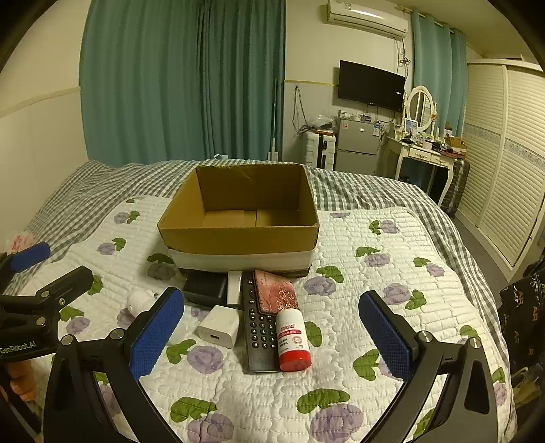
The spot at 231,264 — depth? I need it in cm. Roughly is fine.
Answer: Measured from the camera, the spot at 231,264 is 30 cm away.
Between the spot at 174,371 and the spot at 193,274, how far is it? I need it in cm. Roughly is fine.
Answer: The direct distance between the spot at 193,274 and the spot at 174,371 works out to 16 cm.
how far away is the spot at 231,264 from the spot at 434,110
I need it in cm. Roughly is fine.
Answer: distance from the spot at 434,110 to the spot at 231,264 is roughly 259 cm
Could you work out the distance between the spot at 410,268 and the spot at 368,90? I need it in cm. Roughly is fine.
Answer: Straight-line distance, the spot at 410,268 to the spot at 368,90: 213 cm.
